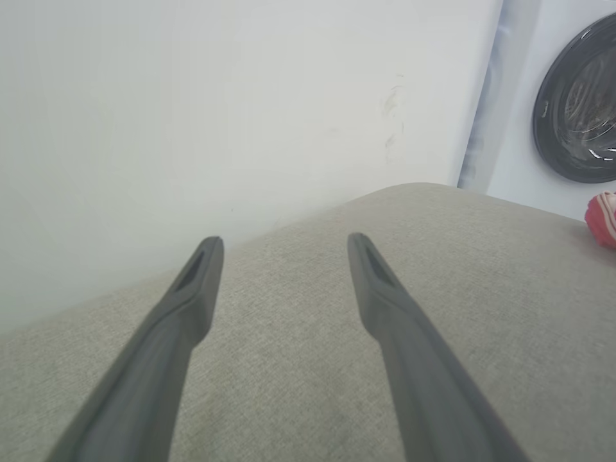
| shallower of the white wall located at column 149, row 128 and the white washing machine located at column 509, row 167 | The white wall |
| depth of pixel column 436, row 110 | 84.3cm |
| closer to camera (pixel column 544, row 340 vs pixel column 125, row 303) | Pixel column 544, row 340 |
